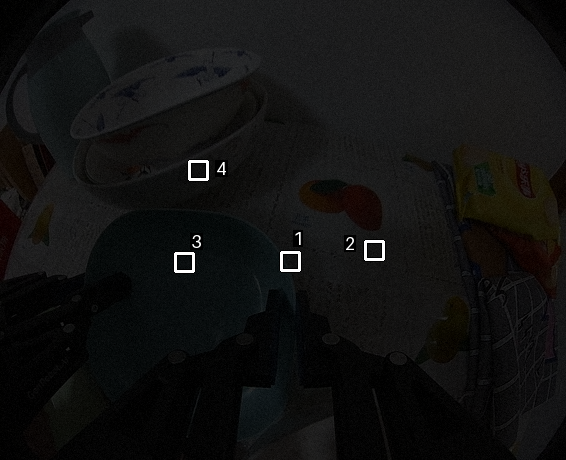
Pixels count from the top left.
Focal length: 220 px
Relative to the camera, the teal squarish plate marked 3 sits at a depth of 14 cm.
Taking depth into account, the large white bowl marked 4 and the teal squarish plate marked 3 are 6 cm apart.
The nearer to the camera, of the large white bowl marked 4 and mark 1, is the large white bowl marked 4.
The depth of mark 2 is 17 cm.
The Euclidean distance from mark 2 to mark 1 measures 7 cm.
